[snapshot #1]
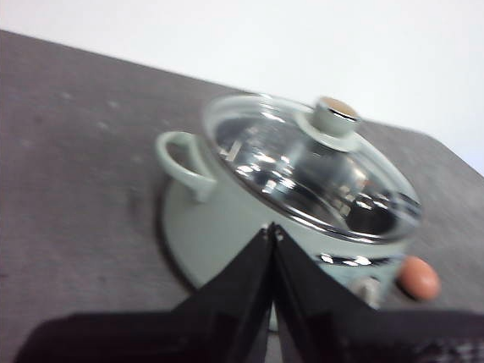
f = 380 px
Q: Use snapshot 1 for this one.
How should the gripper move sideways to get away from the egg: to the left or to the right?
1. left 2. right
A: 1
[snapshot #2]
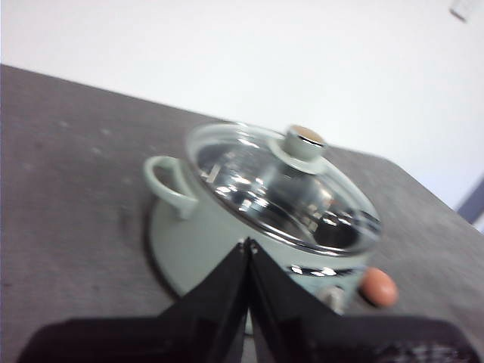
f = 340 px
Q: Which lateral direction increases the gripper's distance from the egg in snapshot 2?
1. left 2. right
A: 1
